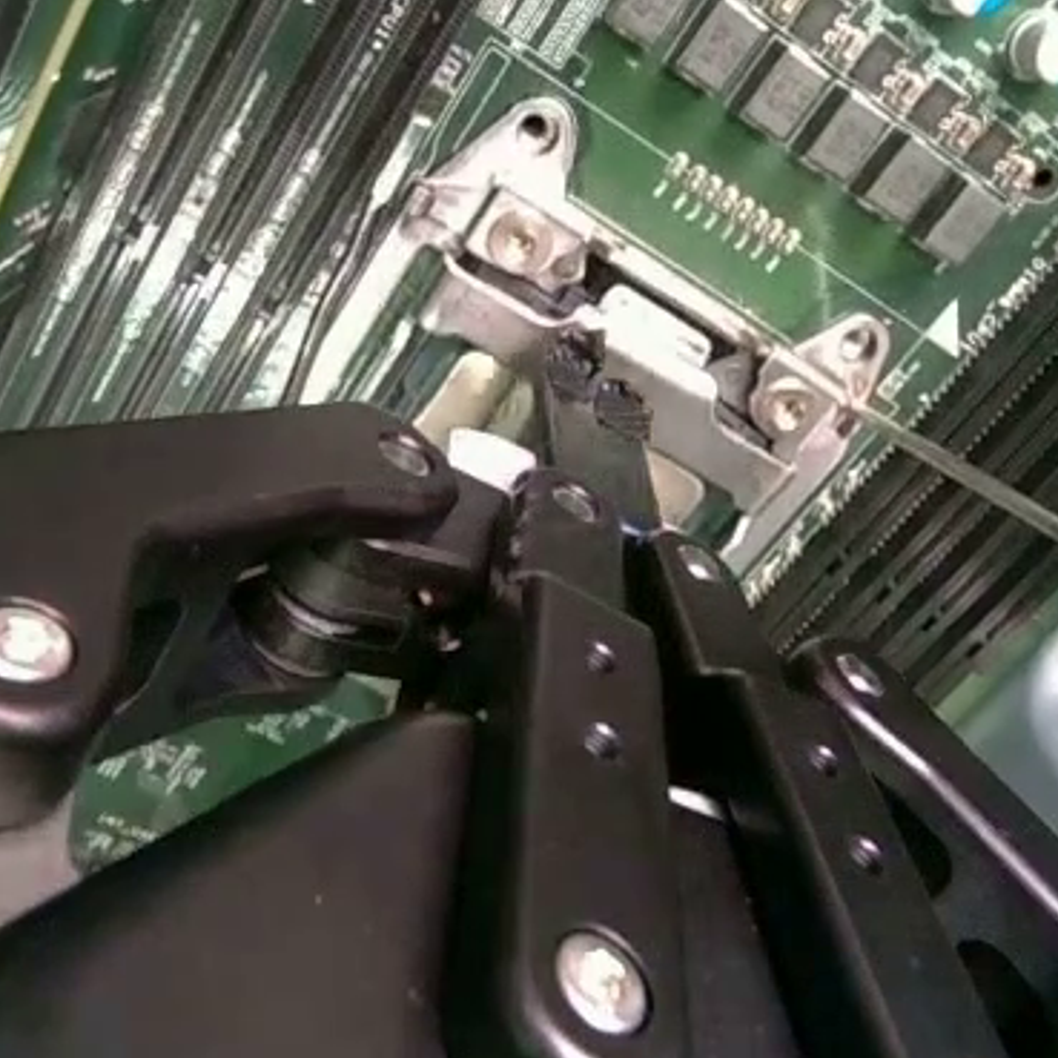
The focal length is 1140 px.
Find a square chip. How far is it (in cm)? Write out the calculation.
Pixel: (726, 41)
Endpoints: (694, 82), (749, 9)
Span in the image = sqrt((749 - 694)^2 + (82 - 9)^2) = 91 px
Actual span ≈ 1.1 cm
Distance from the camera = focal length * actual span / span in the image = 1140 * 1.1 / 91 = 13.8 cm
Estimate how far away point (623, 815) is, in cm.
7.7
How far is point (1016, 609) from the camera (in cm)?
18.7
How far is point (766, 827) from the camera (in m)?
0.089
